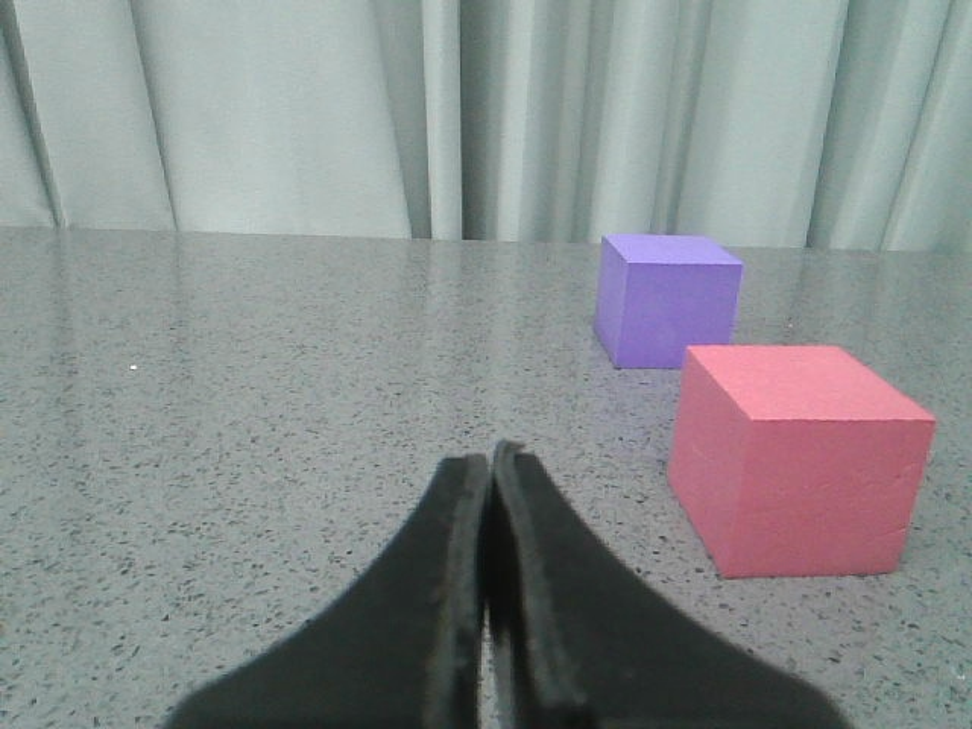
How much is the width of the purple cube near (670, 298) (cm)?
about 8.0 cm

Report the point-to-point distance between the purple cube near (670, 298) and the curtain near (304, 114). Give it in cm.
about 36.6 cm

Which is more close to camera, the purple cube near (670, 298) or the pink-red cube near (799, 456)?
the pink-red cube

